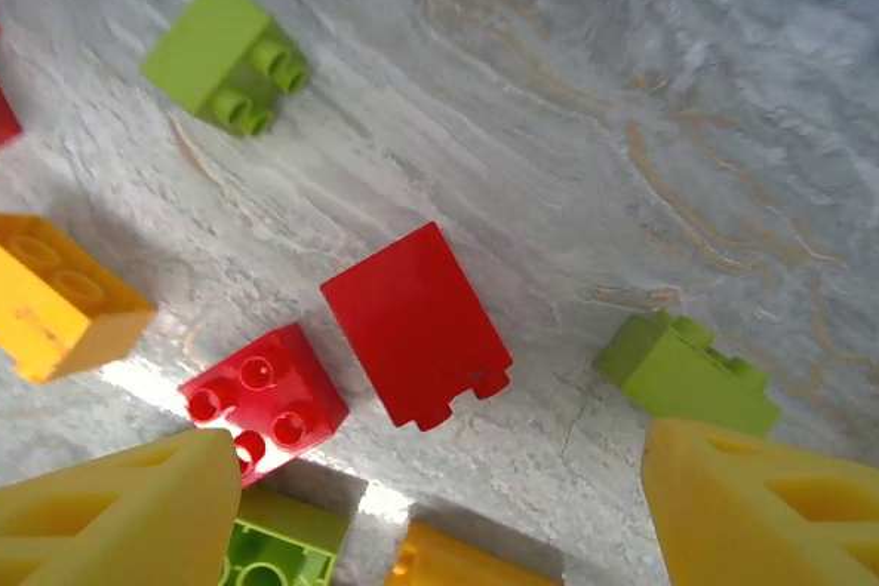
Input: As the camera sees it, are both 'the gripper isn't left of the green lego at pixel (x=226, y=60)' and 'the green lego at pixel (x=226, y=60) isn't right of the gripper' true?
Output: Yes
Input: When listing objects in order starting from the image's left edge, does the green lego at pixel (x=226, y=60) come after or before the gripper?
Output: Before
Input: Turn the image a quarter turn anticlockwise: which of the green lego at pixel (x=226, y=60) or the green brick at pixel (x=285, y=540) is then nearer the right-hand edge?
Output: The green brick
